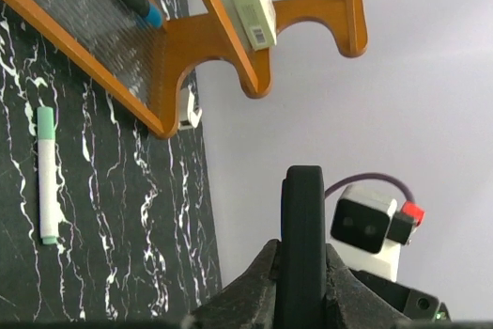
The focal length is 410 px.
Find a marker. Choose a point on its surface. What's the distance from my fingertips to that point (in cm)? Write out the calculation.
Where the fingertips would meet: at (300, 250), depth ≈ 14.9 cm
Marker: at (47, 169), depth ≈ 35.4 cm
Ahead = object depth - fingertip depth = 35.4 - 14.9 = 20.5 cm
Right of the fingertips ≈ -22.6 cm
Down from the fingertips ≈ -4.6 cm
Straight-line distance = √(ahead² + right² + down²) = √(20.5² + (-22.6)² + (-4.6)²) = 30.9 cm
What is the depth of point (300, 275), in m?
0.102
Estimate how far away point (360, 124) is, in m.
0.761
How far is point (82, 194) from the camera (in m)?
0.408
